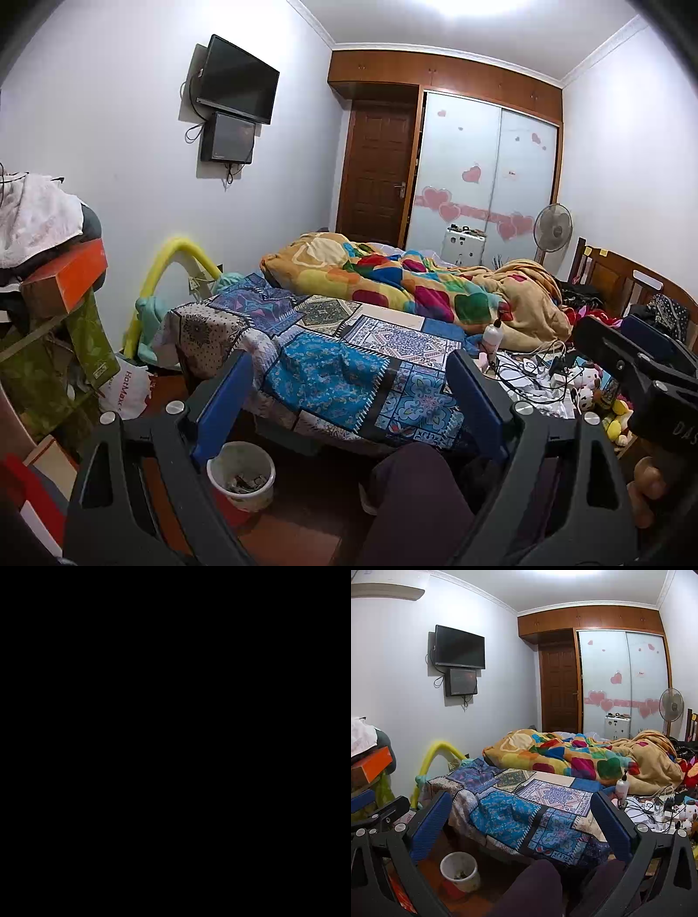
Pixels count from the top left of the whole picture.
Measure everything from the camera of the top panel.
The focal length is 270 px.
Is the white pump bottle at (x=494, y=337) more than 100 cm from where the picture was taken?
Nope.
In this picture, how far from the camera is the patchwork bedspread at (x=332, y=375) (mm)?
616
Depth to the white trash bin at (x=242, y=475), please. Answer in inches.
24.3
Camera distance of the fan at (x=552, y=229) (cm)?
168.8
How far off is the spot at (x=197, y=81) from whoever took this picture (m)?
0.909
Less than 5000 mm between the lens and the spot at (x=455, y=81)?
Yep.
